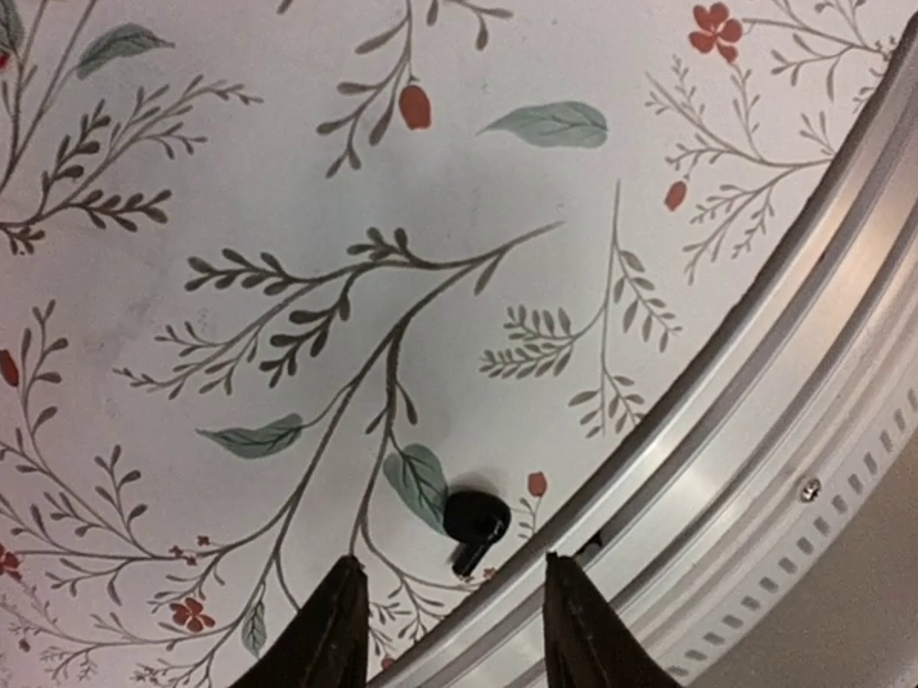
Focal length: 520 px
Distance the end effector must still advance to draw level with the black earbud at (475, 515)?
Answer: 4 cm
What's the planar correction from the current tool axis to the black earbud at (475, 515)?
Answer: right by 1 cm, down by 2 cm
